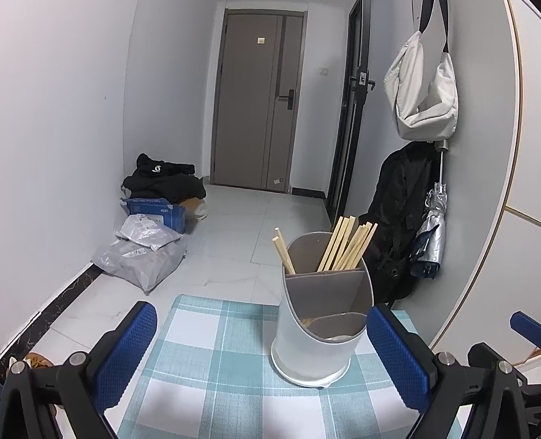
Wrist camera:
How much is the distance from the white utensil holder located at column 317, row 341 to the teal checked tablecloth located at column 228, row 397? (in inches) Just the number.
5.4

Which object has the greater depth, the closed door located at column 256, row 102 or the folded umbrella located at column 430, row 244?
closed door

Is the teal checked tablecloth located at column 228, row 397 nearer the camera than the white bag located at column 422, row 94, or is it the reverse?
teal checked tablecloth

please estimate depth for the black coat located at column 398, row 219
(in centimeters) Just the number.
54.4

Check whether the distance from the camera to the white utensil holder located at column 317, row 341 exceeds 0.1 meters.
yep

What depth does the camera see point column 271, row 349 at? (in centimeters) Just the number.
33.5

